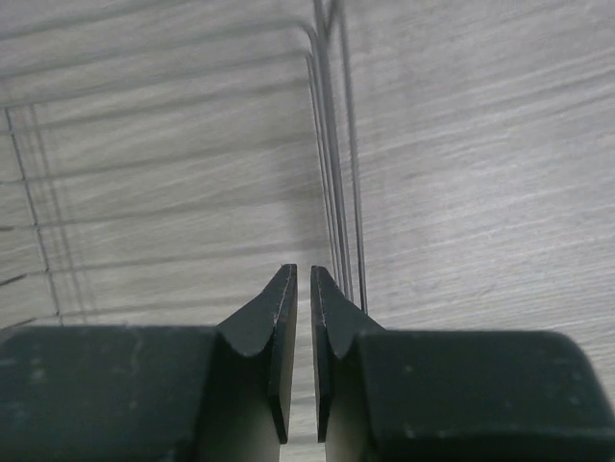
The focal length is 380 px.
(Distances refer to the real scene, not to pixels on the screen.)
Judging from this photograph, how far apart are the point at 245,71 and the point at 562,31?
0.596 ft

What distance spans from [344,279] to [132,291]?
152mm

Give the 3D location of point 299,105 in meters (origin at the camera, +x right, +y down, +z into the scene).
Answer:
(-0.006, -0.077, 0.231)

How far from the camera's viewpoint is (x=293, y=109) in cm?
23.2

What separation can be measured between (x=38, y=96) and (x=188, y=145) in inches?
4.31

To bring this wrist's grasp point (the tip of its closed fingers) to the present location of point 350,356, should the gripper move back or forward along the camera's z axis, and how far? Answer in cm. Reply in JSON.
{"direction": "back", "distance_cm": 10.8}

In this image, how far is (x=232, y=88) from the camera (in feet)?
0.767

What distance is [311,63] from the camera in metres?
0.225

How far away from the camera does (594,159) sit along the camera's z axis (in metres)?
0.215

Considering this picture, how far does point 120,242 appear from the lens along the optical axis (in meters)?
0.262

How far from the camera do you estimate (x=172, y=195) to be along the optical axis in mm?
251

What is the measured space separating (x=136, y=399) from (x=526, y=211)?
244mm

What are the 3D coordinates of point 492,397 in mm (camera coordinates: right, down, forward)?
(15, 14, 30)

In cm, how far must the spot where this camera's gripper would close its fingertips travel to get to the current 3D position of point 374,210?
10.2

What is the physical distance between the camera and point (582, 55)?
0.207 m

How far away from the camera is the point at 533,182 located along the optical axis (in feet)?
0.727

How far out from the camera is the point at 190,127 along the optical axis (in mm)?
241

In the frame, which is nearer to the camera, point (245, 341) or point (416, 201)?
point (245, 341)

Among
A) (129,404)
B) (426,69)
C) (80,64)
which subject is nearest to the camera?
(129,404)

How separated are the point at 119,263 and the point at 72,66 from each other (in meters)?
0.134

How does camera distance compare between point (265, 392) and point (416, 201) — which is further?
point (416, 201)

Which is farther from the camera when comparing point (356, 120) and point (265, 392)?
point (356, 120)

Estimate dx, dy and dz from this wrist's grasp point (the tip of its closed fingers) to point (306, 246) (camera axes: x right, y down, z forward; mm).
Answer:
(1, -7, 97)

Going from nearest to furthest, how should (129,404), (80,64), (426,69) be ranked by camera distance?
(129,404)
(426,69)
(80,64)

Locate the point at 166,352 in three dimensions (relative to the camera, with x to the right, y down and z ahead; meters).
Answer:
(-0.013, 0.011, 0.033)

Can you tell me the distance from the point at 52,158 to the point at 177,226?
100 millimetres

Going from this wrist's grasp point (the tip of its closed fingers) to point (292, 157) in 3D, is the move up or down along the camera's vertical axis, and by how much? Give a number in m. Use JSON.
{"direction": "up", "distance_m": 0.064}
